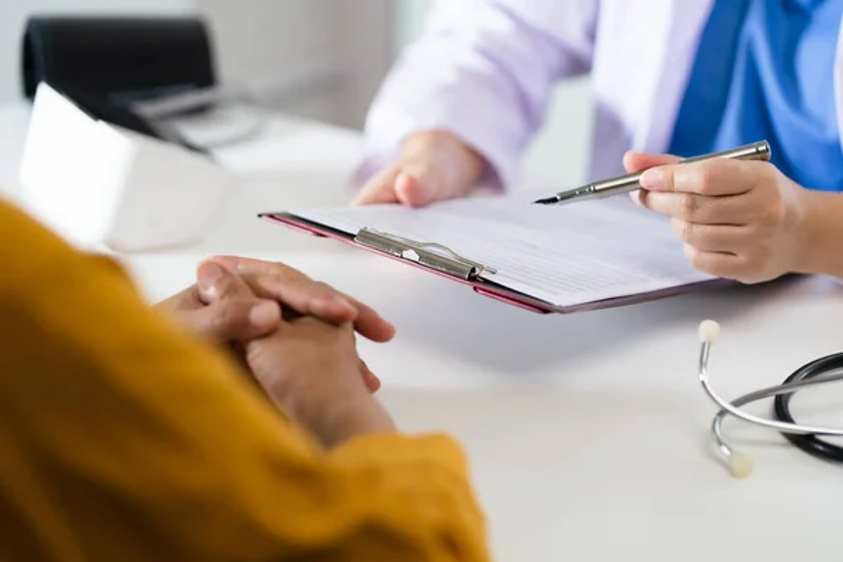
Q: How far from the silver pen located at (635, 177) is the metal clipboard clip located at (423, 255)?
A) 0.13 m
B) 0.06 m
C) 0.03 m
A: A) 0.13 m
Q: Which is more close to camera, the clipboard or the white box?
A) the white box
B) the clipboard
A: B) the clipboard
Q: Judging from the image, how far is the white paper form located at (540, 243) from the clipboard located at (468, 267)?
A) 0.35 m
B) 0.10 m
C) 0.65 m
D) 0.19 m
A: B) 0.10 m
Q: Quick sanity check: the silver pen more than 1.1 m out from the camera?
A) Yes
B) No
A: B) No
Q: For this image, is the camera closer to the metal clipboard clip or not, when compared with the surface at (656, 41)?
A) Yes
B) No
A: A) Yes
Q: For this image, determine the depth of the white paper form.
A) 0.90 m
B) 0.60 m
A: A) 0.90 m
